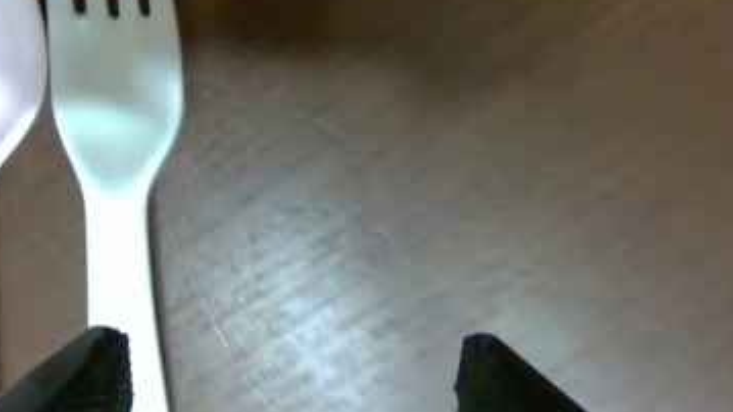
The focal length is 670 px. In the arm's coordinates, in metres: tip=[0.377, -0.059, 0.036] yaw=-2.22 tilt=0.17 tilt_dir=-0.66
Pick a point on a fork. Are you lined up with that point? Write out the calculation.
Fork: at (117, 58)
Going straight down, the gripper lands at: (290, 241)
Gap right in the image ≈ -0.034 m
Gap up in the image ≈ 0.040 m
Image right, in the arm's axes = (cos(yaw), sin(yaw)) = (cos(-2.22), sin(-2.22)) = (-0.605, -0.797)
Image up, in the arm's axes = (-sin(yaw), cos(yaw)) = (0.797, -0.605)
Move = gap right × image right + gap up × image up = -0.034 × (-0.605, -0.797) + 0.040 × (0.797, -0.605) = (0.052, 0.003) m
New position = tip + move = (0.377, -0.059) + (0.052, 0.003) = (0.429, -0.056) m
Distance to move = √(0.052² + 0.003²) = 0.052 m
Lined up (within 0.02 m)? 0.052 ≥ 0.02, so no
